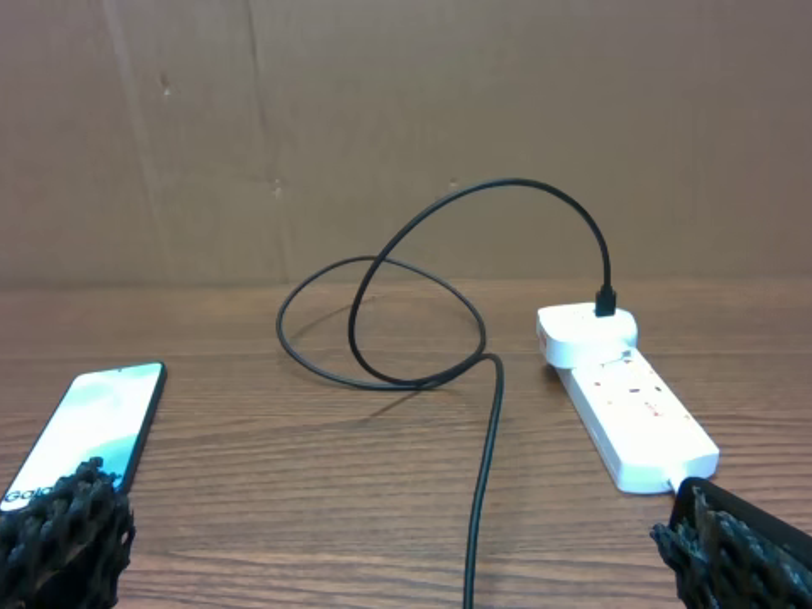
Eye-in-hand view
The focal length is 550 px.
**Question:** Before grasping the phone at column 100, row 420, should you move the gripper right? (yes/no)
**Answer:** no

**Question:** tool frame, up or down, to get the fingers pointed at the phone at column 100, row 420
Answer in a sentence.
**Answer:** To aim directly at the phone at column 100, row 420, the end effector must shift, in its own frame, down.

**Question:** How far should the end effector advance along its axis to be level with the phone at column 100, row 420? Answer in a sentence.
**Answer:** To be level with the phone at column 100, row 420, the gripper must still advance 262 mm.

